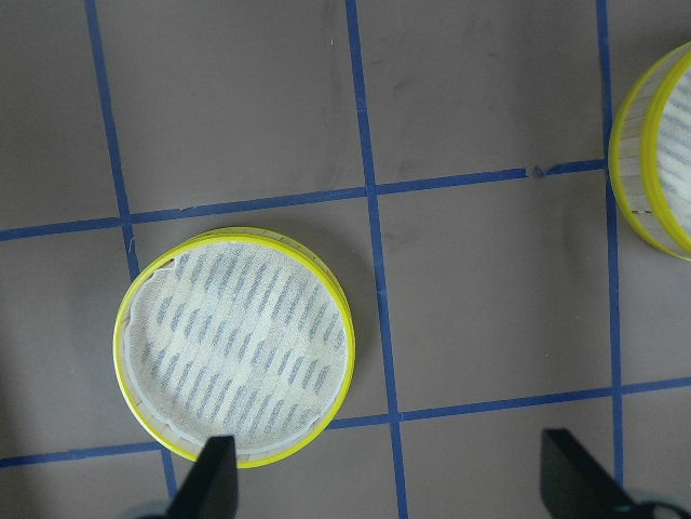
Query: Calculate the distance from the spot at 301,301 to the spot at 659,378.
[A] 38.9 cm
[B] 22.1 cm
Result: A
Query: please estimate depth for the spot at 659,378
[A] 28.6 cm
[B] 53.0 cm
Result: B
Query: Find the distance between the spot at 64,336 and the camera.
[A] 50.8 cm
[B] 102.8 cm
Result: A
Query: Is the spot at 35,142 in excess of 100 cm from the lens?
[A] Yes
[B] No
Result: B
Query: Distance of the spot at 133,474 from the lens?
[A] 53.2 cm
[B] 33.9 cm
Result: A
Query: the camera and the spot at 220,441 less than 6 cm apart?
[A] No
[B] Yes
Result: A
